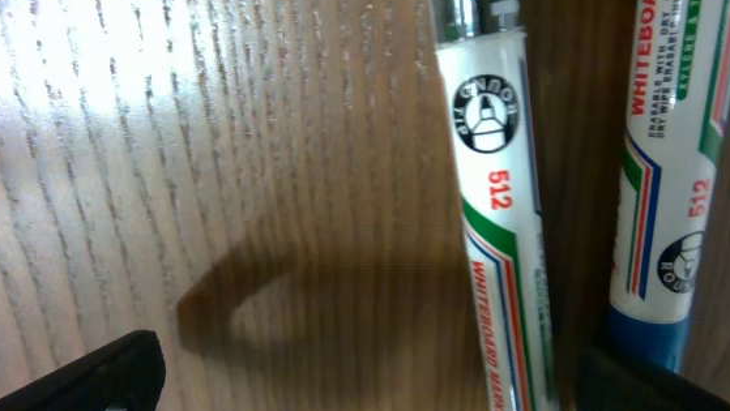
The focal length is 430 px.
Input: Please determine whether point x=105, y=295 is closer to the camera than the white whiteboard marker at pixel x=498, y=231. Write 1 for yes and 0 for no.
Output: 0
Input: Is point x=530, y=54 more distant from the camera than 200 millimetres? Write 1 for yes and 0 for no.
Output: 0
Input: Find the distance between point x=361, y=65 and the camera. Report lengths in millimeters. Tell me briefly.
Output: Somewhere near 83 millimetres.
Input: How far does the camera sit from point x=142, y=172 (millimeters)? Tell me briefly.
Output: 89 millimetres.
Input: If I'm looking through this camera, how far away is point x=110, y=191 (millimeters)? Answer in a sentence.
Output: I'd say 90 millimetres.
Input: What distance separates point x=286, y=31 from the camera (millimeters)? Tell me briefly.
Output: Around 80 millimetres.
Input: Give me the range from the camera to point x=317, y=382. Report lengths in millimeters. Answer in a sentence.
Output: It's about 109 millimetres away.
Input: Any idea how far the white whiteboard marker at pixel x=498, y=231 is from point x=317, y=382 (millimeters)? Answer in a sentence.
Output: It comes to 63 millimetres.
